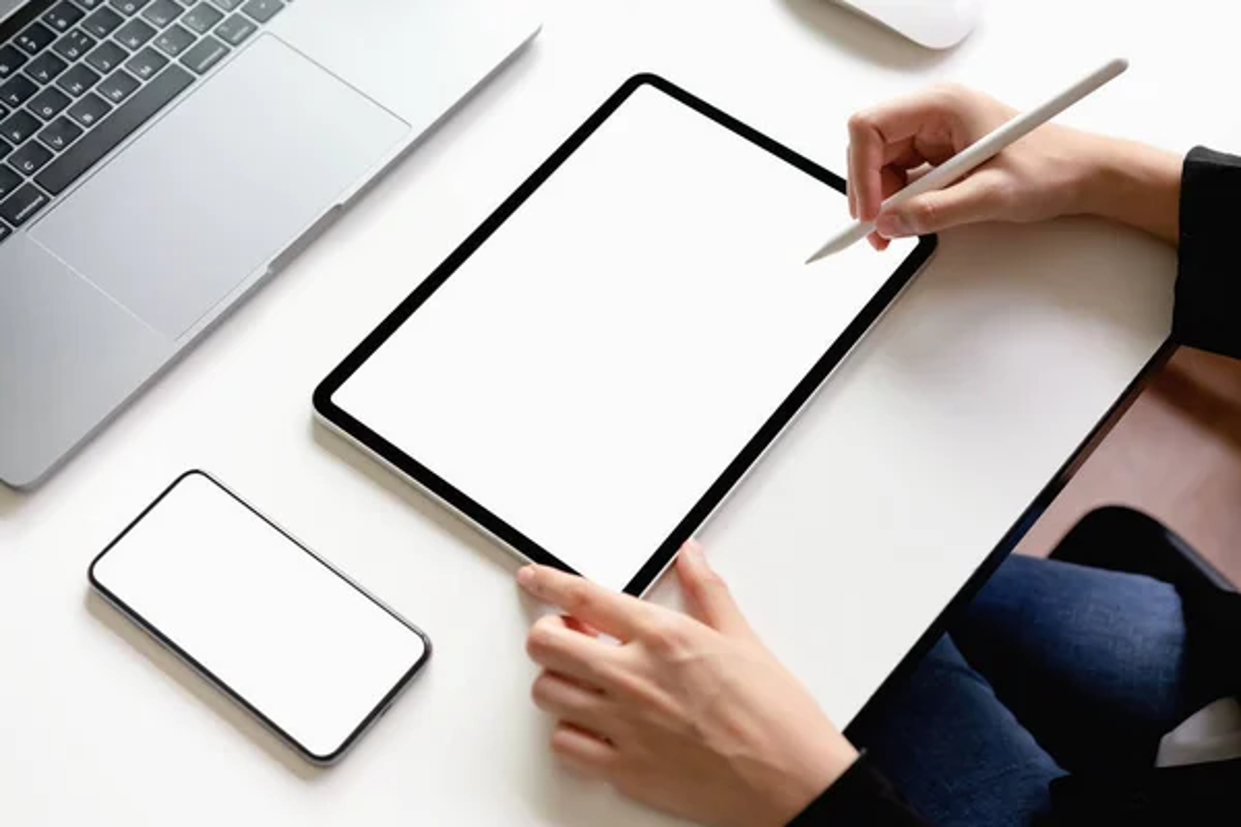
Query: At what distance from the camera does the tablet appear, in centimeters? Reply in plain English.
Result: The camera is 101.3 cm from the tablet.
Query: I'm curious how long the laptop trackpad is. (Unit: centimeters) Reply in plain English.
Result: Roughly 16.9 cm at its longest.
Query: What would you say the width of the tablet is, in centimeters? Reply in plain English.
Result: Around 18.1 cm, I'd say.
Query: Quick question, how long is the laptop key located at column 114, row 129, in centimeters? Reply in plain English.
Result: Around 9.5 cm long.
